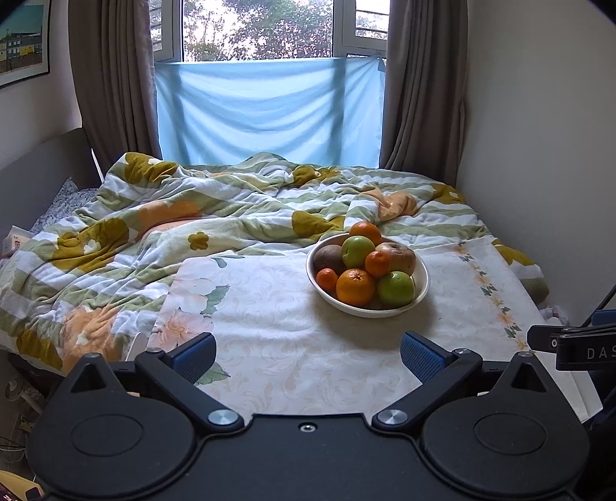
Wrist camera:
What distance separates point (280, 27) from the camera? 113.4 centimeters.
What distance separates point (539, 235) from the camera? 81.4 centimeters.
What distance separates point (294, 171) from the camera? 125.3 centimeters.
